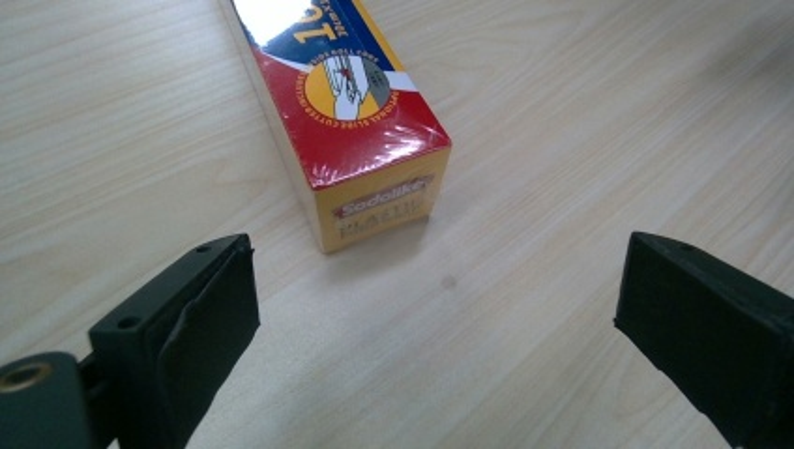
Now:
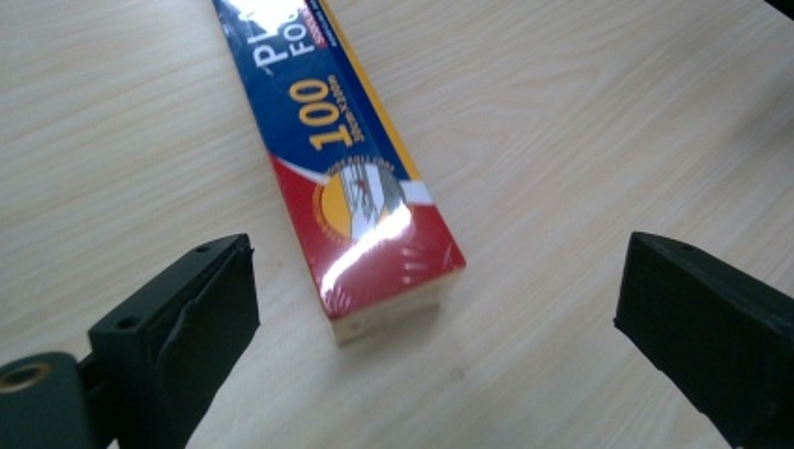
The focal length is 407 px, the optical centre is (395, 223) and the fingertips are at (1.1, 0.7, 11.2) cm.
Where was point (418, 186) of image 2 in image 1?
[402, 75]
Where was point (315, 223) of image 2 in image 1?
[299, 105]
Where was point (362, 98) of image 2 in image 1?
[346, 2]
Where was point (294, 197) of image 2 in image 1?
[278, 83]
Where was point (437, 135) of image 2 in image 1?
[424, 68]
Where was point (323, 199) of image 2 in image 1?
[306, 84]
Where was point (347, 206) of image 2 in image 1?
[331, 91]
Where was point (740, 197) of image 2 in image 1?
[729, 125]
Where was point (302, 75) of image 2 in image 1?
out of view
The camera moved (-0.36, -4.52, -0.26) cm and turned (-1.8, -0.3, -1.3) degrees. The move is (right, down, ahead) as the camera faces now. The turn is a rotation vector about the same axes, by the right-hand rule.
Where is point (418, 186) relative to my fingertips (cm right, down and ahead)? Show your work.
In image 1: (402, 75)
Lens distortion: small
Corrected for the turn = (402, 75) rotated by (1.8, 0.3, 1.3) degrees = (408, 61)
Parallax in y = 61 - 186 = -125 px
Pixels from centre = 61 - 223 = -162 px
Depth = (focal length × move down - pixels from centre × move ahead) / parallax = (407 × (-4.52) - (-162) × (-0.26)) / (-125) = (-1839.64 - 42.12) / (-125) = -1881.76 / (-125) = 15.1 cm
Right of the camera = (x - centre x) × depth / focal length = (418 - 395) × 15.1 / 407 = 0.9 cm
Down from the camera = (y - centre y) × depth / focal length = (186 - 223) × 15.1 / 407 = -1.4 cm
From the fingertips = (right, down, depth) - fingertips = (0.9, -1.4, 15.1) - (1.1, 0.7, 11.2) = (-0.2, -2.1, 3.9) cm
Is that point where the fingertips would close? no
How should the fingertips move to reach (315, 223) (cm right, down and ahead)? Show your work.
In image 1: (299, 105)
Lens distortion: small
Corrected for the turn = (299, 105) rotated by (1.8, 0.3, 1.3) degrees = (303, 89)
Parallax in y = 89 - 223 = -134 px
Pixels from centre = 89 - 223 = -134 px
Depth = (focal length × move down - pixels from centre × move ahead) / parallax = (407 × (-4.52) - (-134) × (-0.26)) / (-134) = (-1839.64 - 34.84) / (-134) = -1874.48 / (-134) = 14.0 cm
Right of the camera = (x - centre x) × depth / focal length = (315 - 395) × 14.0 / 407 = -2.8 cm
Down from the camera = (y - centre y) × depth / focal length = (223 - 223) × 14.0 / 407 = 0.0 cm
From the fingertips = (right, down, depth) - fingertips = (-2.8, 0.0, 14.0) - (1.1, 0.7, 11.2) = (-3.9, -0.7, 2.8) cm
Is that point where the fingertips would close? no
